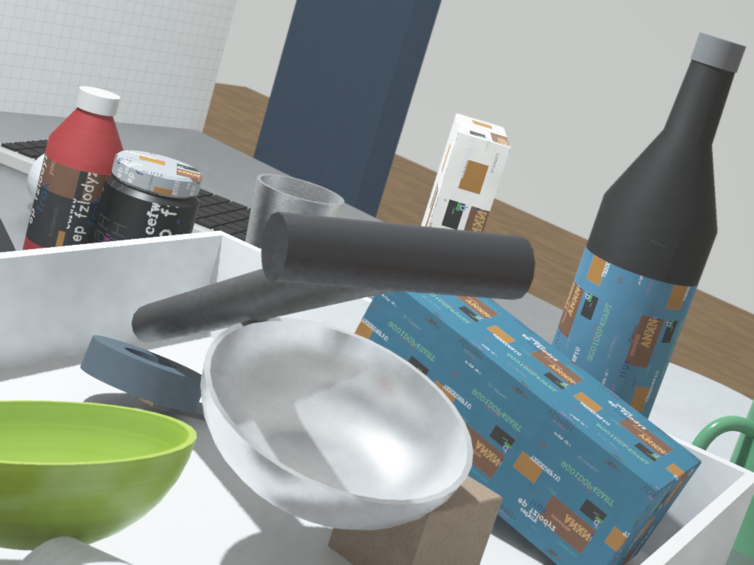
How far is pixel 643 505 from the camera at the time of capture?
71.7cm

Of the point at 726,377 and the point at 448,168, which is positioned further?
the point at 726,377

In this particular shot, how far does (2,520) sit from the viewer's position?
495 mm

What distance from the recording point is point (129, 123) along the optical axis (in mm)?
1591

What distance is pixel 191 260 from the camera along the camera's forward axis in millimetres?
920

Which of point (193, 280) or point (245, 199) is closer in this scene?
point (193, 280)

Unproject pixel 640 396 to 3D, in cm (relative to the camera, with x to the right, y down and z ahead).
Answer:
(17.0, 7.4, 87.3)

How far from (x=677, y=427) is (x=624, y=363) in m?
0.233

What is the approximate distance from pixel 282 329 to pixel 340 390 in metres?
0.046

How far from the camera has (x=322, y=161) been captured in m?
3.238

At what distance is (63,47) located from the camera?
148.2 cm

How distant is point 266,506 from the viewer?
725 mm

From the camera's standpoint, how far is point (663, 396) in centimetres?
114.2

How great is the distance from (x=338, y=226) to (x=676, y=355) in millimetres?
3922

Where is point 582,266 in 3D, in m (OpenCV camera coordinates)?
(0.133, -0.010, 0.879)

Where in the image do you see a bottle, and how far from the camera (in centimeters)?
(652,241), 84.1 centimeters

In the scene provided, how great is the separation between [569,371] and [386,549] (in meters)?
0.177

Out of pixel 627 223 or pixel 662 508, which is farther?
pixel 627 223
